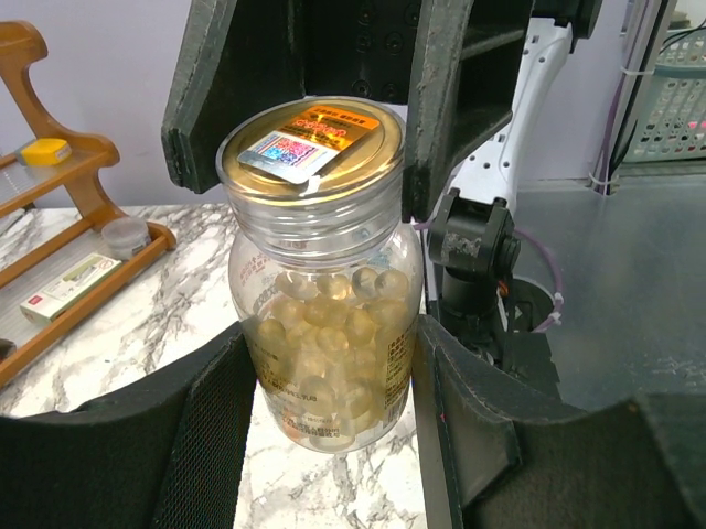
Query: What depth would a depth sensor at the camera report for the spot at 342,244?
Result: 3.4 inches
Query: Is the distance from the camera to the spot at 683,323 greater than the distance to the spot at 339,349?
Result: yes
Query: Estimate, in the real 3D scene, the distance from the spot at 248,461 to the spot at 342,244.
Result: 14.6 inches
